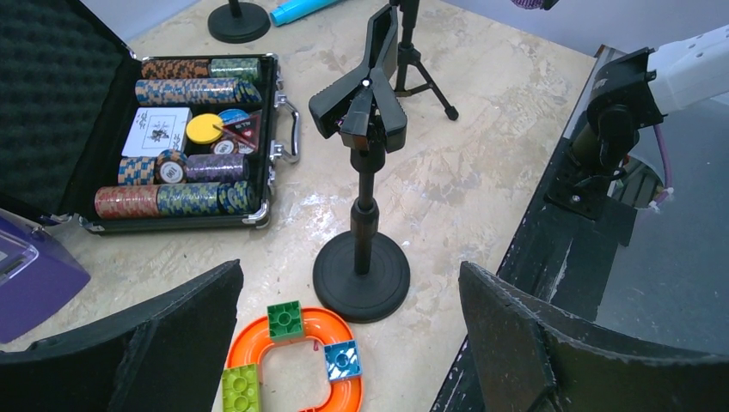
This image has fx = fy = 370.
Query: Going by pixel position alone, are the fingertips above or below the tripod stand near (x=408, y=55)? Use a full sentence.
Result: In the picture, the fingertips are below the tripod stand near (x=408, y=55).
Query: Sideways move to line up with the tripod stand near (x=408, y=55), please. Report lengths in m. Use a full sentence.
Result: Measured left/right from the fingertips, the tripod stand near (x=408, y=55) sits 0.062 meters to the right.
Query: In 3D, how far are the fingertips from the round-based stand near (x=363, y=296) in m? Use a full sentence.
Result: Measured from the fingertips, the round-based stand near (x=363, y=296) is 0.256 meters away.
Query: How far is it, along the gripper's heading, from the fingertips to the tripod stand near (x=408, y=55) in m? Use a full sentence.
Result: Looking down the gripper's axis, the fingertips are behind the tripod stand near (x=408, y=55) by 0.411 meters.
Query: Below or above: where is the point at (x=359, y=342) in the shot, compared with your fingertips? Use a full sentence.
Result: In the shot, the point at (x=359, y=342) is below the fingertips.
